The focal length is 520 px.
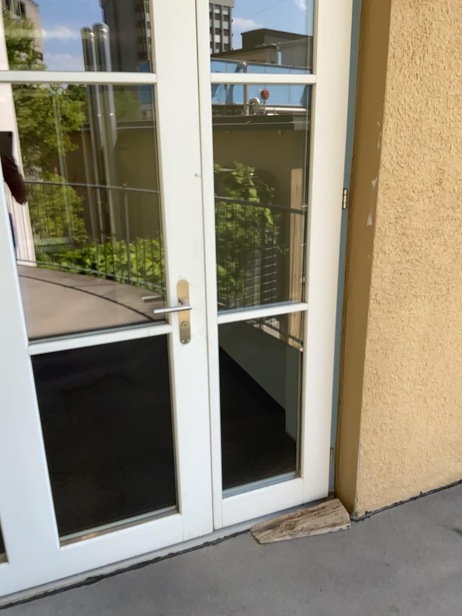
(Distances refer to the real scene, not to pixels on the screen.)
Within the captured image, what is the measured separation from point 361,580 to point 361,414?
1.93 feet

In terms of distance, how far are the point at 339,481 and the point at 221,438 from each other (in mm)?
747

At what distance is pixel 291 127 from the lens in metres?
2.60

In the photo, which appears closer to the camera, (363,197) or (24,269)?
(24,269)

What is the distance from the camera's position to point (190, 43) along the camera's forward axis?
4.97 ft

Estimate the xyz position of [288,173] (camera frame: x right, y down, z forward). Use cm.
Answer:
(31, -67, 271)

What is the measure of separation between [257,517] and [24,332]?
1.21 meters

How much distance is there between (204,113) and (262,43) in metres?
1.16

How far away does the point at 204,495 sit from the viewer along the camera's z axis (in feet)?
6.57

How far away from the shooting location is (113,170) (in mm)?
4625

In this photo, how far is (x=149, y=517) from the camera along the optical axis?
1.99 meters

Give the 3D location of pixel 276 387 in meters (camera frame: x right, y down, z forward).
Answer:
(0.27, 0.50, 3.01)

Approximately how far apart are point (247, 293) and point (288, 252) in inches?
13.3

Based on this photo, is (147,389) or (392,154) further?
(147,389)

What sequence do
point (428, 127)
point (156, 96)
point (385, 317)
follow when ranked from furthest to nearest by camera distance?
point (385, 317), point (428, 127), point (156, 96)

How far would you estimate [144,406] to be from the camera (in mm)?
3051

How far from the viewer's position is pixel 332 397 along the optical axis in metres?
2.15

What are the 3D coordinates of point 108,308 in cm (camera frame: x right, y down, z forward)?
(-42, 2, 179)

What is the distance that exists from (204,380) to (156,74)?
1.01m

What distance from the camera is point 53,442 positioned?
8.95 ft

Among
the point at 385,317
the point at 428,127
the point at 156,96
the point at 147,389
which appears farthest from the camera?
the point at 147,389

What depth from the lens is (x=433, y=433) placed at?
2.20 meters

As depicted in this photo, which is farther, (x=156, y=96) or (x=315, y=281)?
(x=315, y=281)
